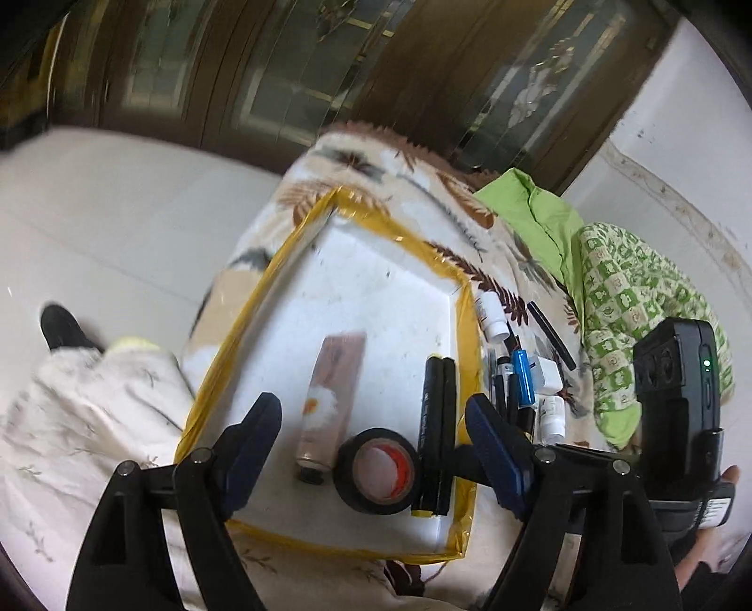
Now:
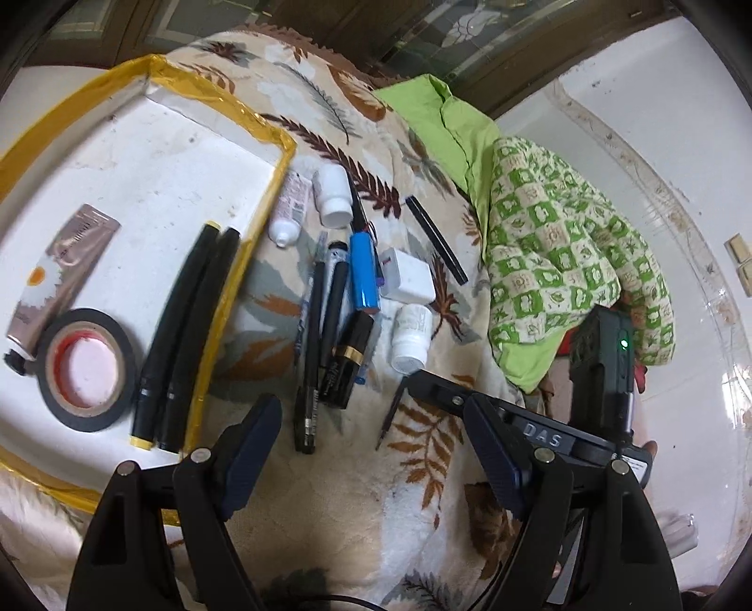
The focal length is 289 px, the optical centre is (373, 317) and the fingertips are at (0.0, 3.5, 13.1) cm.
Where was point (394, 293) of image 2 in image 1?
[539, 389]
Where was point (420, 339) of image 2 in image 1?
[561, 420]
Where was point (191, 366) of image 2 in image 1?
[451, 459]
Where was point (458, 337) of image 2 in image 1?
[574, 413]
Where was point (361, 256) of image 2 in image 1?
[521, 366]
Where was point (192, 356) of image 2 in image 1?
[449, 452]
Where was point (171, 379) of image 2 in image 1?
[441, 468]
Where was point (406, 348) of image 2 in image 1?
[553, 428]
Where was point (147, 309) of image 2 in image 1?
[409, 424]
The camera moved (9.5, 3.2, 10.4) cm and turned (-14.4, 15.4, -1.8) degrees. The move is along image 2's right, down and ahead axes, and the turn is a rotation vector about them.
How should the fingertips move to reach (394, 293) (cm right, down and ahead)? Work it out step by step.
Same point in image 1: (539, 389)
Lens distortion: too large to triangulate
Estimated depth ~ 26.6 cm
Right of the camera = (x - centre x) * depth / focal length = (394 - 373) * 26.6 / 289 = 1.9 cm
Down from the camera = (y - centre y) * depth / focal length = (293 - 317) * 26.6 / 289 = -2.2 cm
Offset = (right, down, depth) - fingertips = (1.9, -2.2, 26.6) - (0.0, 3.5, 13.1) = (1.9, -5.7, 13.5) cm
Between the fingers? no
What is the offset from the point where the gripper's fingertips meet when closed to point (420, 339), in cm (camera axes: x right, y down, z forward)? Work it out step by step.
Same point in image 1: (561, 420)
Lens distortion: too large to triangulate
Estimated depth ~ 24.1 cm
Right of the camera = (x - centre x) * depth / focal length = (420 - 373) * 24.1 / 289 = 3.9 cm
Down from the camera = (y - centre y) * depth / focal length = (339 - 317) * 24.1 / 289 = 1.8 cm
Offset = (right, down, depth) - fingertips = (3.9, 1.8, 24.1) - (0.0, 3.5, 13.1) = (3.9, -1.7, 11.0) cm
Between the fingers? no
